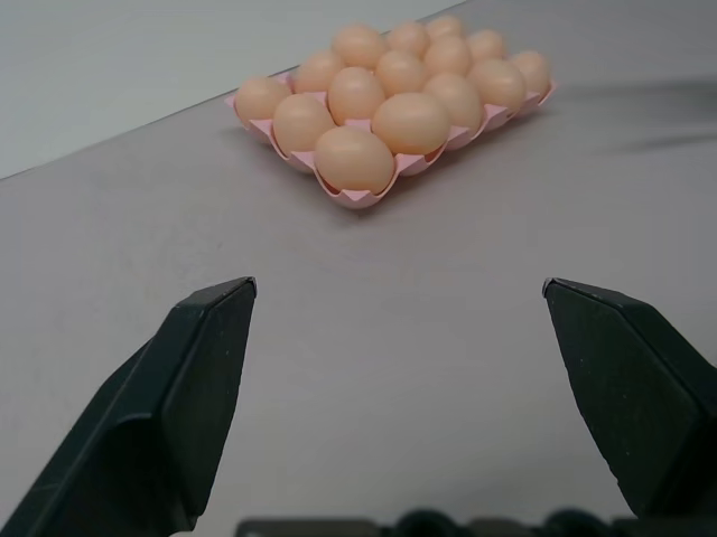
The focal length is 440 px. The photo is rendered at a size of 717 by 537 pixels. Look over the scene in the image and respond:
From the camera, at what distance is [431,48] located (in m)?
0.334

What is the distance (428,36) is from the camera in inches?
14.02

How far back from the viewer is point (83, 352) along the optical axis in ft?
0.656

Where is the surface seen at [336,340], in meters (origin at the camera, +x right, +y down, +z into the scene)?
(-0.011, 0.033, 0.208)

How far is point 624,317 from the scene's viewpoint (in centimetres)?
7.5

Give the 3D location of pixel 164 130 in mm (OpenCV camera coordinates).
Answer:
(-142, -103, 320)

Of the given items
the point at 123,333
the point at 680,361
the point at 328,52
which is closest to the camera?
the point at 680,361

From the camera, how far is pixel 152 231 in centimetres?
25.1

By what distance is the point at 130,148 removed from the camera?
303 millimetres

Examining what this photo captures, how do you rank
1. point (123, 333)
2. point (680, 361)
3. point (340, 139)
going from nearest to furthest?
point (680, 361) → point (123, 333) → point (340, 139)

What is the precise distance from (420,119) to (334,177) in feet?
0.212

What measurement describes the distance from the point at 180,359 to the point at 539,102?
362 millimetres

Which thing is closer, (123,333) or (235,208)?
(123,333)

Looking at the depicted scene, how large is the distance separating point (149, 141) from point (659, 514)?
0.337m

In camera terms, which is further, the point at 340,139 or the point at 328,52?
the point at 328,52

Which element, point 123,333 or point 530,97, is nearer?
point 123,333

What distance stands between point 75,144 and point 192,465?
12.36 inches

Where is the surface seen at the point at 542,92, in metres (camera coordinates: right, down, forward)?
(0.143, -0.139, 0.340)

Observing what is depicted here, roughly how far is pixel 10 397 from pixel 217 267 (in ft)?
0.344

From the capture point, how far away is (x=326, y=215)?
269 millimetres

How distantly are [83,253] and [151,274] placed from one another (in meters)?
0.043

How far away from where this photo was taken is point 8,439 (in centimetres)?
17.4

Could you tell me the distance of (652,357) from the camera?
6.7 cm
